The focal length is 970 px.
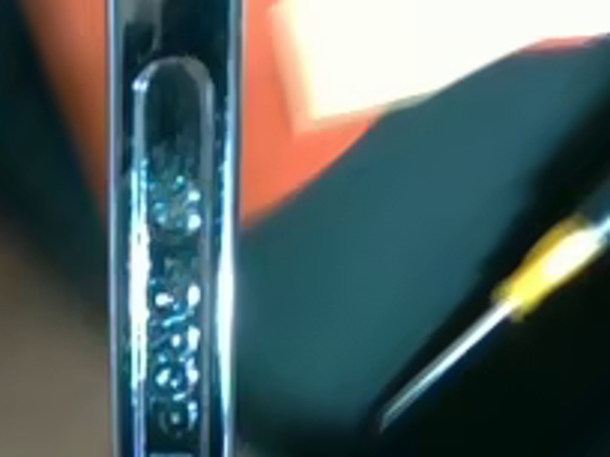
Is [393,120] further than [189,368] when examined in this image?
Yes

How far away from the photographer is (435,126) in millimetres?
267

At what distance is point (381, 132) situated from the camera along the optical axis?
26.7 centimetres

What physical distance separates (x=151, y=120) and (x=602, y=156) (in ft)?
0.70

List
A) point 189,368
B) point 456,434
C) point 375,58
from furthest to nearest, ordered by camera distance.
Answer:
1. point 456,434
2. point 375,58
3. point 189,368

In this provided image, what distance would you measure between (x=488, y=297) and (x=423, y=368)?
0.03 meters

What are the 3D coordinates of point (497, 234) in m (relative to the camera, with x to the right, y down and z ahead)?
(0.049, 0.002, 0.263)

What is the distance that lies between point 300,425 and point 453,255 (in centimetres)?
6.0

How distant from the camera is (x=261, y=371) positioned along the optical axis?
0.26 meters

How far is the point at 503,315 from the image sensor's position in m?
0.26

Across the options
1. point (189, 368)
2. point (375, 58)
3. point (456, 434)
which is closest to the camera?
point (189, 368)

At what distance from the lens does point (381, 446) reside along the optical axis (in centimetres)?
25.5

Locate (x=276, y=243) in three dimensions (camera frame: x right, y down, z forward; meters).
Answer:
(-0.008, 0.004, 0.264)

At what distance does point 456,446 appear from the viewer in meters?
0.26

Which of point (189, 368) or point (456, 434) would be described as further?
point (456, 434)

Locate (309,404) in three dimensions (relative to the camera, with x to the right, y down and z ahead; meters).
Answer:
(0.001, 0.047, 0.257)

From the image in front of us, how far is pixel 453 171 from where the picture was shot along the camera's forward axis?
0.27 metres

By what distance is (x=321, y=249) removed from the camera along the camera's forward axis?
0.26 metres

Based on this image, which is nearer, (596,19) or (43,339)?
(596,19)

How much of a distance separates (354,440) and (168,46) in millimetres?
199

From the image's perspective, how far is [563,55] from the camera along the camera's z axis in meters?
0.27

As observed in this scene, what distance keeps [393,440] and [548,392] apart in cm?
4.1

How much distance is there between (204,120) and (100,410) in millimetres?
204
